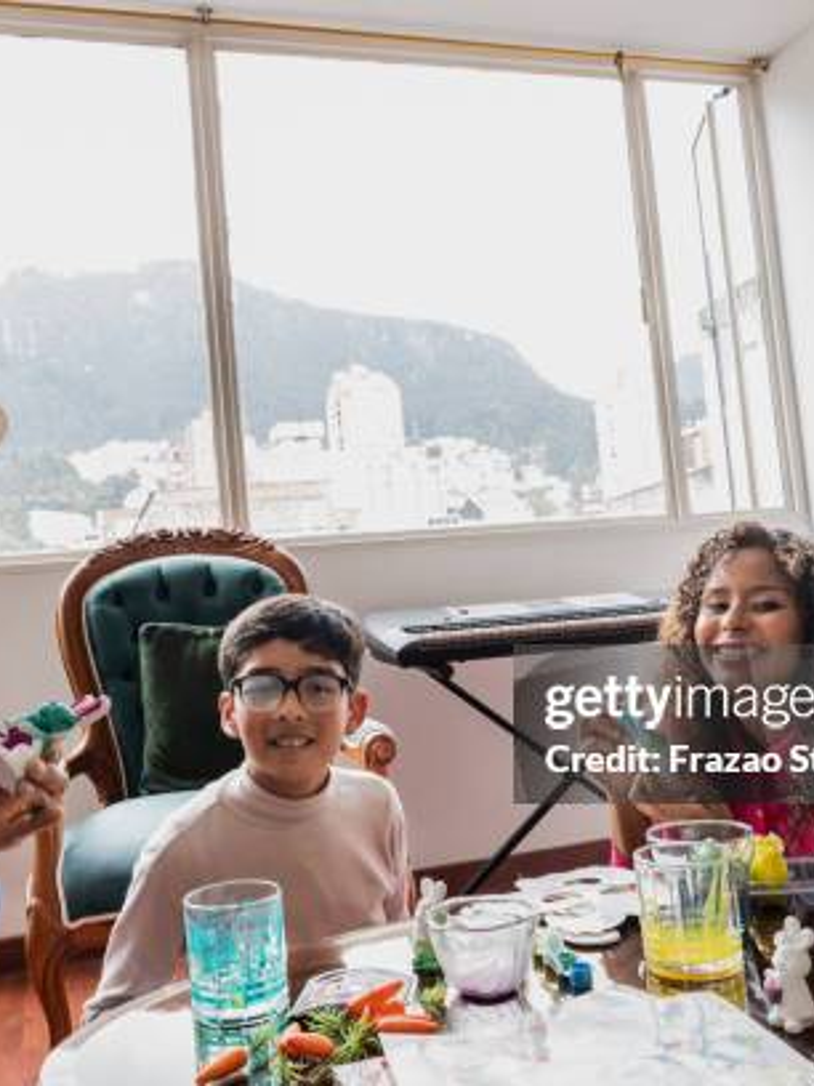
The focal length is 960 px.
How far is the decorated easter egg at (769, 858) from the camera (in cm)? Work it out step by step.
Endpoints: (769, 833), (769, 887)
Actual size ≈ 5.9 cm
Apparent size = 887 - 833 = 54 px
Depth = focal length * actual size / apparent size = 960 * 5.9 / 54 = 104.9 cm
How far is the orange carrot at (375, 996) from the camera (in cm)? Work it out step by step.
Endpoints: (347, 1009), (402, 992)
Actual size ≈ 4.8 cm
Apparent size = sqrt((402 - 347)^2 + (1009 - 992)^2) = 58 px
Depth = focal length * actual size / apparent size = 960 * 4.8 / 58 = 79.4 cm
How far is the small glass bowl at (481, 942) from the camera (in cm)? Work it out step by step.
Endpoints: (426, 925), (535, 925)
Actual size ≈ 9.1 cm
Apparent size = 535 - 426 = 109 px
Depth = focal length * actual size / apparent size = 960 * 9.1 / 109 = 80.1 cm
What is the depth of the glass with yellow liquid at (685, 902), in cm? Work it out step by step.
Endpoints: (692, 820), (692, 984)
Actual size ≈ 14.3 cm
Apparent size = 984 - 820 = 164 px
Depth = focal length * actual size / apparent size = 960 * 14.3 / 164 = 83.7 cm
